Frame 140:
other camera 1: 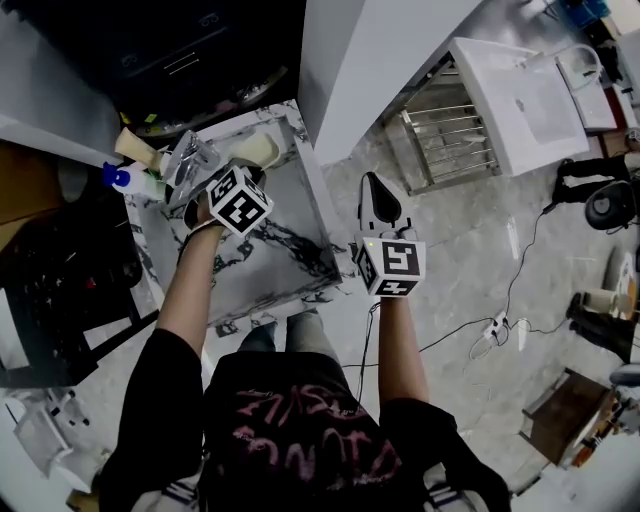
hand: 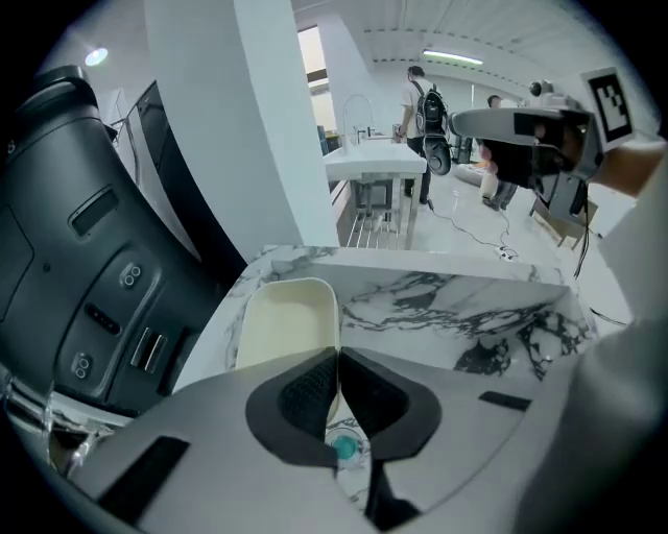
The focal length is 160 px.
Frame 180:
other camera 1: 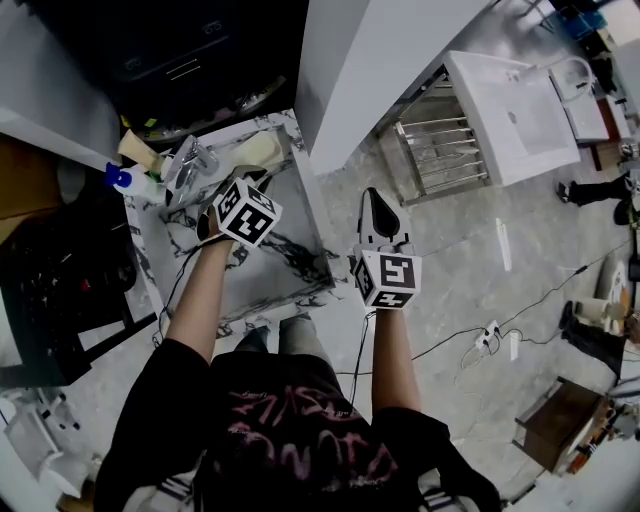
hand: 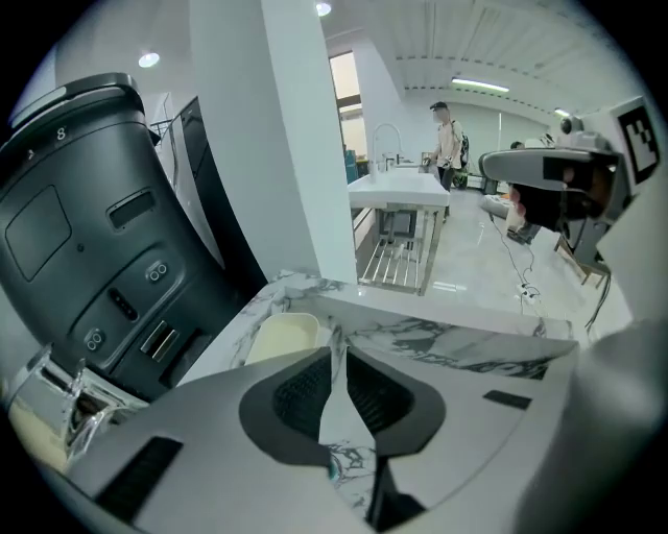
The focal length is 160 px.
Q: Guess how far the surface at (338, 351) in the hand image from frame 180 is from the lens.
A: 22.0 cm.
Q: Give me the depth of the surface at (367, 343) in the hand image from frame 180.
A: 20.8 cm.
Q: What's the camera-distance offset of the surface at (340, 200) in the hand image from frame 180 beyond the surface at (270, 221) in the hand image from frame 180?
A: 6.7 cm.
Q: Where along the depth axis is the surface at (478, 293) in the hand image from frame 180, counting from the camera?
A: 99.6 cm.
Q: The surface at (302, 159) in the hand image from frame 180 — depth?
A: 23.1 cm.
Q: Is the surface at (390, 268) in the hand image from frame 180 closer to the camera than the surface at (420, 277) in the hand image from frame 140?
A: No.
